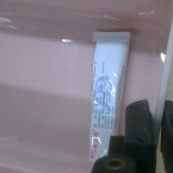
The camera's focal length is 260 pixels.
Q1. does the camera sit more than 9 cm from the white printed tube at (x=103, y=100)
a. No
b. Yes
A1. b

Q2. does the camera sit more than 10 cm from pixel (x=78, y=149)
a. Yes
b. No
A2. a

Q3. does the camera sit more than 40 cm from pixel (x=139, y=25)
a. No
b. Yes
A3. a

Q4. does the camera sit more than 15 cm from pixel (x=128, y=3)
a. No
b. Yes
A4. b

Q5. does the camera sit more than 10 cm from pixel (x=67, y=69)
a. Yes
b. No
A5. a

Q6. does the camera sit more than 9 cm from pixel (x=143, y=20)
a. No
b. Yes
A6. b

